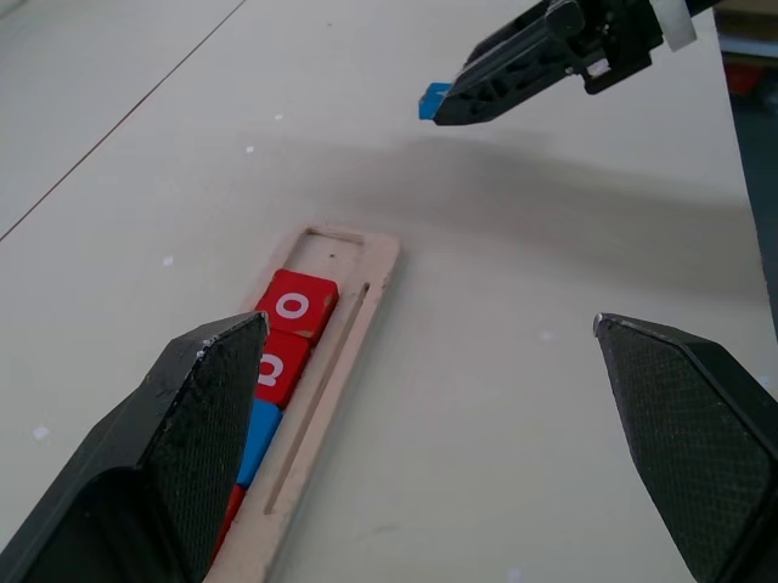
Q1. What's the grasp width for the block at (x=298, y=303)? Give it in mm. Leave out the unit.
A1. 31

